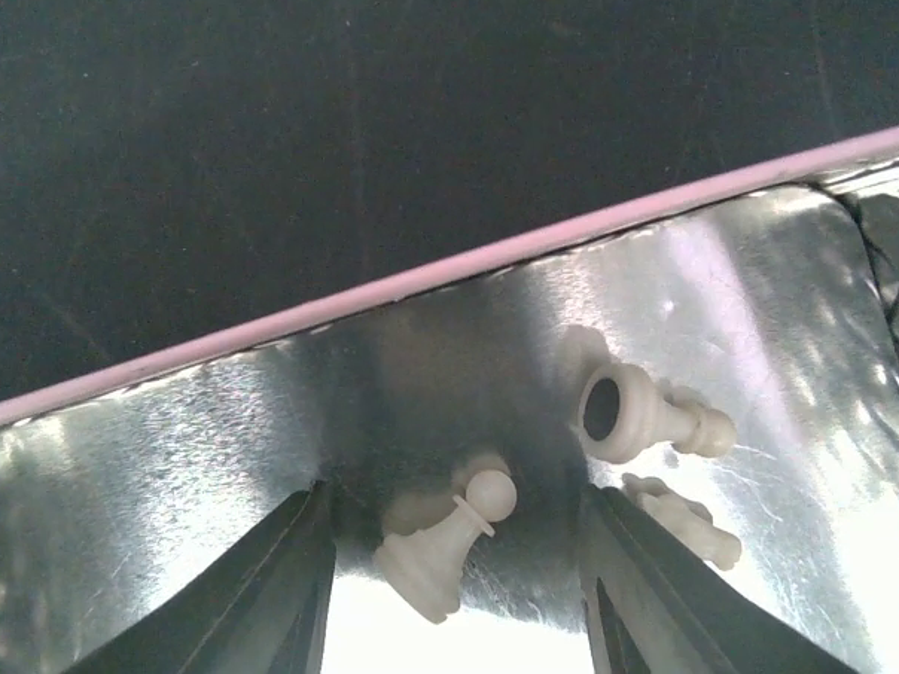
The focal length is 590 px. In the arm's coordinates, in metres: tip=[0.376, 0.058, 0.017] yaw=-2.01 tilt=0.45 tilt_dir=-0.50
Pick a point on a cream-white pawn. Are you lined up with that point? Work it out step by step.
Cream-white pawn: pixel (442, 543)
Where the gripper would land: (455, 517)
Offset right in the picture ≈ -0.003 m
Offset up in the picture ≈ -0.004 m
Picture right, in the arm's axes = (cos(yaw), sin(yaw)) = (cos(-2.01), sin(-2.01)) = (-0.425, -0.905)
Picture up, in the arm's axes = (-sin(yaw), cos(yaw)) = (0.905, -0.425)
Move = offset right × picture right + offset up × picture up = -0.003 × (-0.425, -0.905) + (-0.004) × (0.905, -0.425) = (-0.002, 0.004) m
New position = tip + move = (0.376, 0.058) + (-0.002, 0.004) = (0.374, 0.062) m
Distance to move = √((-0.002)² + 0.004²) = 0.004 m
Lined up (within 0.02 m)? 0.004 < 0.02, so yes
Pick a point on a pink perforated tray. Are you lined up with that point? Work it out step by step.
Pink perforated tray: pixel (416, 278)
Where the gripper would land: (455, 517)
Offset right in the picture ≈ -0.007 m
Offset up in the picture ≈ 0.040 m
Picture right, in the arm's axes = (cos(yaw), sin(yaw)) = (cos(-2.01), sin(-2.01)) = (-0.425, -0.905)
Picture up, in the arm's axes = (-sin(yaw), cos(yaw)) = (0.905, -0.425)
Move = offset right × picture right + offset up × picture up = -0.007 × (-0.425, -0.905) + 0.040 × (0.905, -0.425) = (0.039, -0.011) m
New position = tip + move = (0.376, 0.058) + (0.039, -0.011) = (0.415, 0.047) m
Distance to move = √(0.039² + (-0.011)²) = 0.041 m
Lined up (within 0.02 m)? 0.041 ≥ 0.02, so no
